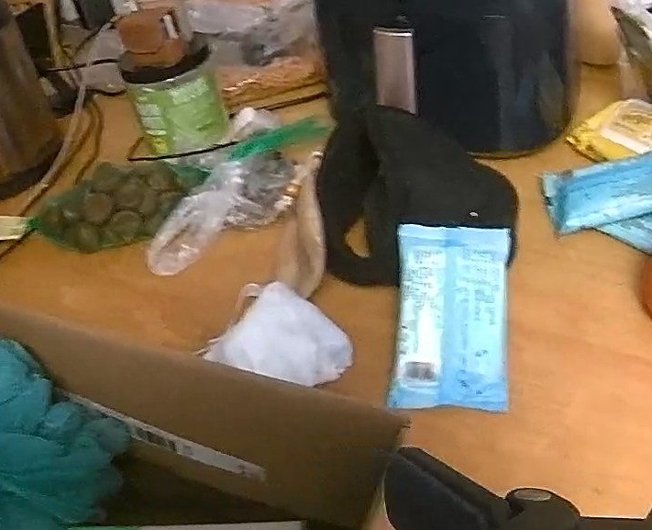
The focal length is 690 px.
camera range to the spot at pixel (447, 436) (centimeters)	41.4
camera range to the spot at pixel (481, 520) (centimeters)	10.6
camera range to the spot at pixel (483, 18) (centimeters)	52.6
